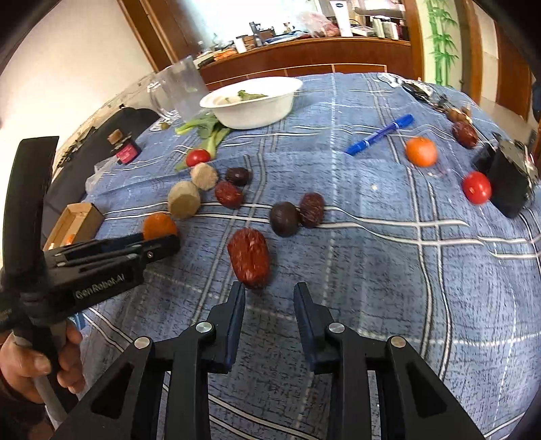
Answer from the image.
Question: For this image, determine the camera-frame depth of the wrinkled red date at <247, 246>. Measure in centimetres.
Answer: It's roughly 13.0 centimetres from the lens.

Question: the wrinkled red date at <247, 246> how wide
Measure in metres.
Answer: That'd be about 0.024 metres.

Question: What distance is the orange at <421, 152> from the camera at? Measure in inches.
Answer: I'd say 5.6 inches.

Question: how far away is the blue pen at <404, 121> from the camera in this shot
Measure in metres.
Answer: Somewhere near 0.192 metres.

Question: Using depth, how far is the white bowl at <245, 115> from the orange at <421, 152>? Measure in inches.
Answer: Best guess: 8.4 inches.

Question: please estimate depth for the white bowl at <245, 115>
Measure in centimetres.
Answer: The depth is 23.9 centimetres.

